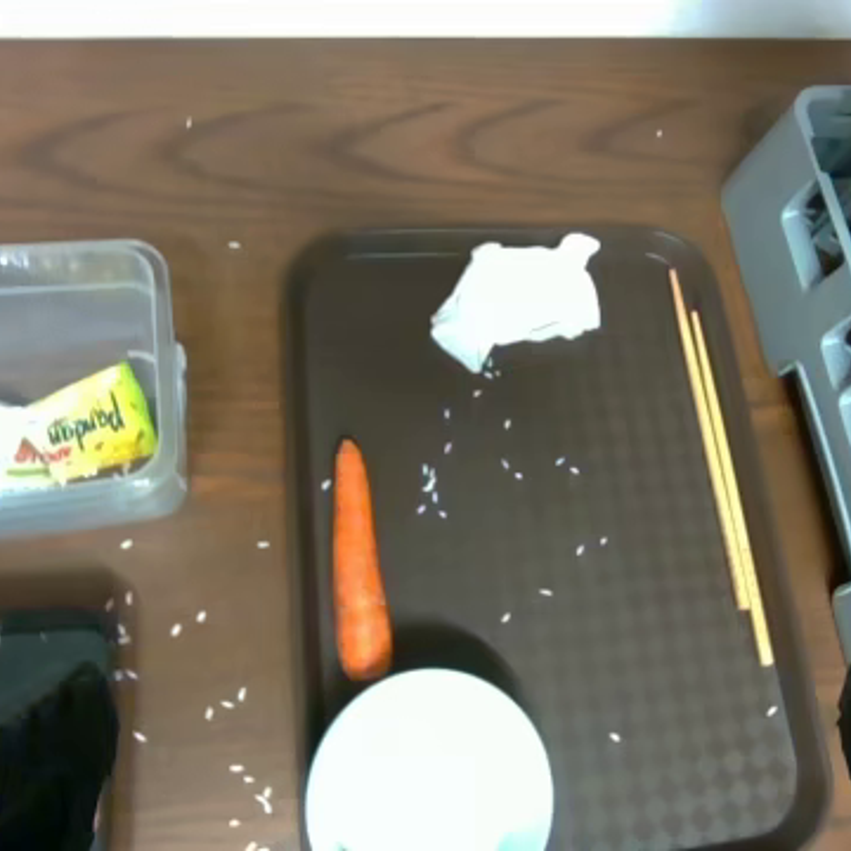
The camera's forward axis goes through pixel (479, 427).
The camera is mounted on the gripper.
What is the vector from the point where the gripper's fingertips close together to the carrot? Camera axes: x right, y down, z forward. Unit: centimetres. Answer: (-6.3, 6.8, 32.0)
